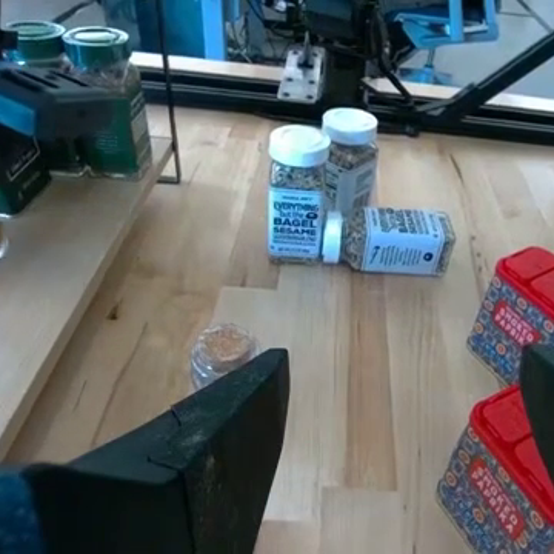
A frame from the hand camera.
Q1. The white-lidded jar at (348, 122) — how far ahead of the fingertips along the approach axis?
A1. Close to 12.8 in.

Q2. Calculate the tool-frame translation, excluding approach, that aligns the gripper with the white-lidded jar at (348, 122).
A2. Go 0.6 in to the left and 1.5 in up.

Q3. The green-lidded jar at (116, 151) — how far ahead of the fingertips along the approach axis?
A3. Close to 12.3 in.

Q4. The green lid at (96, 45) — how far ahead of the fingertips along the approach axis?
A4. Close to 11.3 in.

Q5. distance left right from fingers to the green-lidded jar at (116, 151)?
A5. About 7.9 in to the left, I think.

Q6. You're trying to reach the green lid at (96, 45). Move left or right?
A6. Pretty sure it's left.

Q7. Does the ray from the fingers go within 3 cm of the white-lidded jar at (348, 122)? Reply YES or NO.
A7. NO.

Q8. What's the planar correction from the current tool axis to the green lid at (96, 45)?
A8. Aligning the claw with the green lid at (96, 45) in the gripper frame takes 7.6 in to the left and 3.7 in up.

